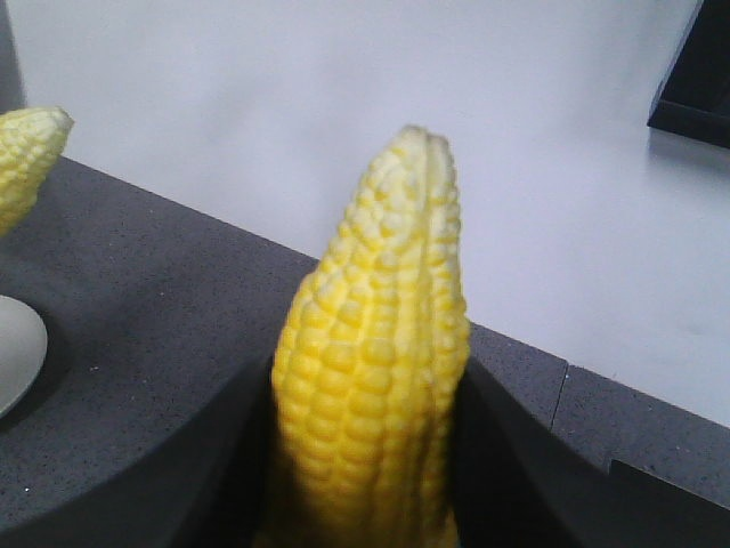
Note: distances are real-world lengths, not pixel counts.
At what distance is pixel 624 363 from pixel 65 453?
56.2cm

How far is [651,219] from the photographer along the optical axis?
0.52 metres

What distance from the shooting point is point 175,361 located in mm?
601

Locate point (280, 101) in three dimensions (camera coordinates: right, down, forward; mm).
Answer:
(-103, -177, 635)

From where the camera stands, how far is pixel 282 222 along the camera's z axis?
73.7 cm

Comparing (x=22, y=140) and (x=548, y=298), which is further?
(x=548, y=298)

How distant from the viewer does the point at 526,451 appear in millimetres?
80

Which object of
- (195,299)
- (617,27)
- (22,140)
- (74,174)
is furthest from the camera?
(74,174)

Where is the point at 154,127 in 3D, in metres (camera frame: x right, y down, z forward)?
(-0.288, -0.174, 0.750)

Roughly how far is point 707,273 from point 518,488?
0.53 meters

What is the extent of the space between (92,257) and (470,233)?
46.8 cm

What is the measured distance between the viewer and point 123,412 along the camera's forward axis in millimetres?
549

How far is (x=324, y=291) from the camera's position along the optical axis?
9.8cm

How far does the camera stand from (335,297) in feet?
0.32

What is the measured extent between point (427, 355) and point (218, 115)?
0.65 m

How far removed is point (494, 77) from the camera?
1.701ft

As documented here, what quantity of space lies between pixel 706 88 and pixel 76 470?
586 millimetres

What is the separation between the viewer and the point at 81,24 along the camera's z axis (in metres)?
0.71

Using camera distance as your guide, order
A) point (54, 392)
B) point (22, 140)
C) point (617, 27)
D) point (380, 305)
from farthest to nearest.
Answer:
1. point (54, 392)
2. point (617, 27)
3. point (22, 140)
4. point (380, 305)

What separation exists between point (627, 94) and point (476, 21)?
0.470ft

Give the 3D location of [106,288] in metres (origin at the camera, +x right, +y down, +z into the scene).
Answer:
(-0.315, 0.036, 0.675)

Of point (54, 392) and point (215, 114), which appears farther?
point (215, 114)

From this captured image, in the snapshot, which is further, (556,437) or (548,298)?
(548,298)
